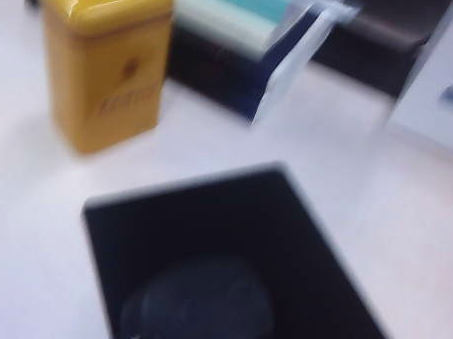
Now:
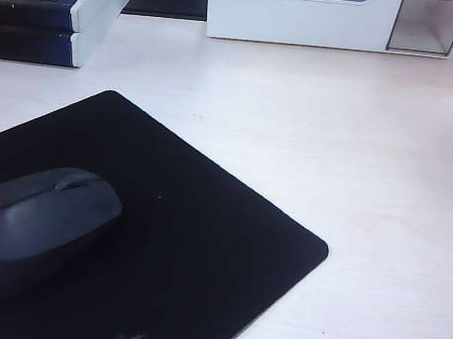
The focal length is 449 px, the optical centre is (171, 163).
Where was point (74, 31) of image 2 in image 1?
[266, 92]
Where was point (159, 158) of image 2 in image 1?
[311, 265]
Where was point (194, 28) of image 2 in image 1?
[380, 103]
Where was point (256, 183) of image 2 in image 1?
[395, 330]
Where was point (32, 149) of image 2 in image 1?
[203, 211]
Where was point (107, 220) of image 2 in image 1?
[259, 331]
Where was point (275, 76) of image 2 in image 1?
[446, 200]
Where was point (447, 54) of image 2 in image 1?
out of view
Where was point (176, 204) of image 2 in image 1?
[317, 326]
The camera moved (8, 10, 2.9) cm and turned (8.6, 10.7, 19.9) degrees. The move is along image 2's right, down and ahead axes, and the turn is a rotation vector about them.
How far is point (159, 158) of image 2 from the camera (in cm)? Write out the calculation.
Match in image 1: (311, 265)
Lens distortion: small
With the camera's turn undone = (311, 265) rotated by (-8.6, -10.7, -19.9) degrees = (265, 291)
Shift in y = 291 - 158 = 133 px
Pixels from centre = 291 - 163 = 128 px
Depth = (focal length * move down - pixels from centre * move ahead) / shift = (449 * 10 - 128 * 2.9) / 133 = (4490 - 371.2) / 133 = 4118.8 / 133 = 31.0 cm
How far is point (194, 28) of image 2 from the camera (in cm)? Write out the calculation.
Match in image 1: (380, 103)
Lens distortion: small
With the camera's turn undone = (380, 103) rotated by (-8.6, -10.7, -19.9) degrees = (265, 123)
Shift in y = 123 - 28 = 95 px
Pixels from centre = 123 - 163 = -40 px
Depth = (focal length * move down - pixels from centre * move ahead) / shift = (449 * 10 - (-40) * 2.9) / 95 = (4490 - (-116)) / 95 = 4606 / 95 = 48.5 cm
